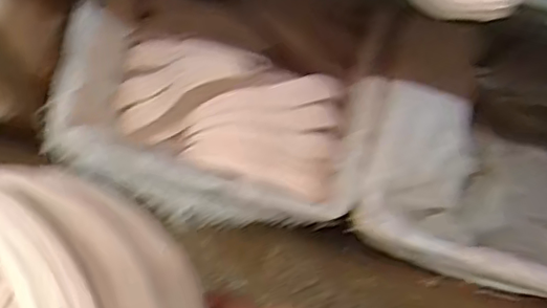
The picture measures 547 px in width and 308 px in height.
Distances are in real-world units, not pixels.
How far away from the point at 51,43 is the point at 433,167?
673mm

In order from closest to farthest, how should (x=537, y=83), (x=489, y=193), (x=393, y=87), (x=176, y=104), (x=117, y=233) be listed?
(x=117, y=233) < (x=393, y=87) < (x=176, y=104) < (x=489, y=193) < (x=537, y=83)

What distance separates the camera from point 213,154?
1.058m

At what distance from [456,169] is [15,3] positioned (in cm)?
77.4

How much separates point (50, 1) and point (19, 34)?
0.077 meters

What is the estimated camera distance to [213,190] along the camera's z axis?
0.962 meters

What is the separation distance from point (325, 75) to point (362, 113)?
0.489 feet

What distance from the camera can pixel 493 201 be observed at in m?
1.207

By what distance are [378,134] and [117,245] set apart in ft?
2.160

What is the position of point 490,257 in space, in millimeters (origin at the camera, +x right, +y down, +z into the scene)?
(302, 144, 894)

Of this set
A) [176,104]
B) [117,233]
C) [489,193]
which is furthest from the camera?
[489,193]

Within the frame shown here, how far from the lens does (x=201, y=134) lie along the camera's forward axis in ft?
3.482

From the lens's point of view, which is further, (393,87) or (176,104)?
(176,104)

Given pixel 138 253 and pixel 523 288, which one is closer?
pixel 138 253

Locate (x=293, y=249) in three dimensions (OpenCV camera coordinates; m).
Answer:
(0.044, 0.209, 1.380)

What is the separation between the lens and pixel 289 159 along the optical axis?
103.8 centimetres

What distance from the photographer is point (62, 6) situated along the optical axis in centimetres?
108.7

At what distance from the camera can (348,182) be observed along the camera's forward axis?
943 millimetres

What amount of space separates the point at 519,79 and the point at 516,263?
664 mm

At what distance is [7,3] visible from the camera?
40.95 inches

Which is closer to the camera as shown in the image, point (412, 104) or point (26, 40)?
point (412, 104)

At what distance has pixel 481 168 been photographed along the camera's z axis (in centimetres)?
120.5

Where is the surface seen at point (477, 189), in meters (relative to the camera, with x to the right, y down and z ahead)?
(0.391, 0.068, 1.238)
